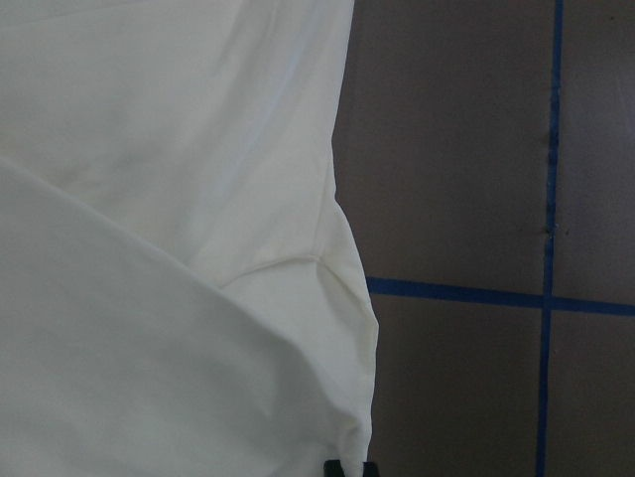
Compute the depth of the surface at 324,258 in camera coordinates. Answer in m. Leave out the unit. 0.260
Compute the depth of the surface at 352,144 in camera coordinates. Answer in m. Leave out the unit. 0.284
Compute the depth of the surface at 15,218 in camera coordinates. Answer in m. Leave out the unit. 0.190
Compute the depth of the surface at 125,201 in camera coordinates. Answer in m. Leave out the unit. 0.216
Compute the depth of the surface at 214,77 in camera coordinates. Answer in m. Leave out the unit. 0.240
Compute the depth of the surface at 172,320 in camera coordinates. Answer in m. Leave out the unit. 0.203
